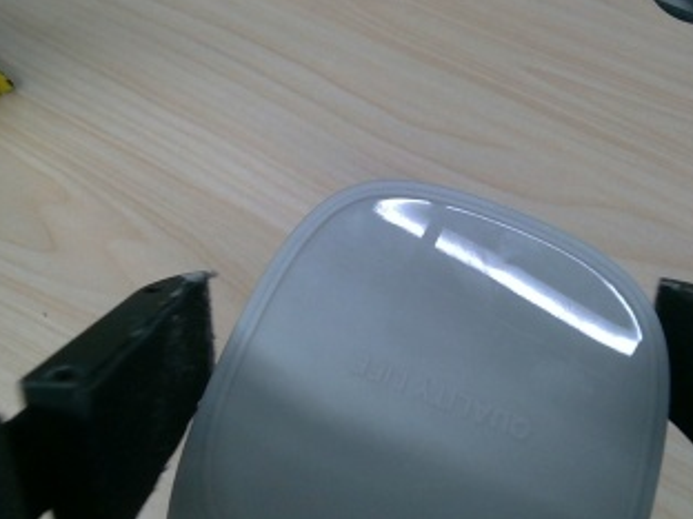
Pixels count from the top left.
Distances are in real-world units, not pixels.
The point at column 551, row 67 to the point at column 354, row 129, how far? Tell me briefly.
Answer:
About 4.2 in, straight-line.
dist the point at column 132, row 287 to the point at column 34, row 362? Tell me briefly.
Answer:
1.8 in or so.
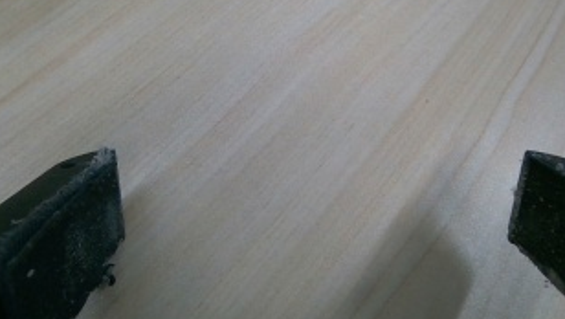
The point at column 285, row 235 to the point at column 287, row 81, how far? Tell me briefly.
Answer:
About 1.8 in, straight-line.
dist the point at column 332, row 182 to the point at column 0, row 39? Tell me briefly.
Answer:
4.1 in or so.
